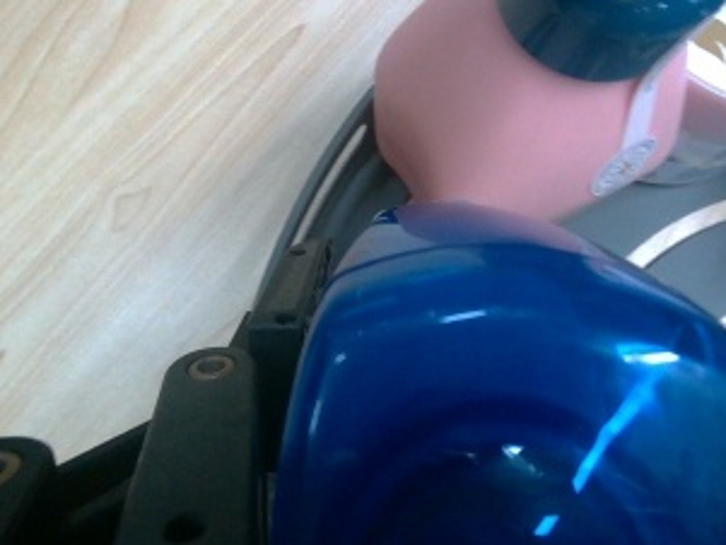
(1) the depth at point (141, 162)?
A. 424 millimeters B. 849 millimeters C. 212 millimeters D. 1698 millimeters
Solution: C.
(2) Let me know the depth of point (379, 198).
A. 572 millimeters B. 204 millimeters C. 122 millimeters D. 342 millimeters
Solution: B.
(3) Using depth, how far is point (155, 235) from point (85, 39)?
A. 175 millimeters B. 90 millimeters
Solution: B.
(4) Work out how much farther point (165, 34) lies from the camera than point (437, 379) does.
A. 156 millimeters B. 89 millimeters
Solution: A.
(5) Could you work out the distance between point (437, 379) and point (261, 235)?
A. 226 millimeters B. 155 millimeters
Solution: B.
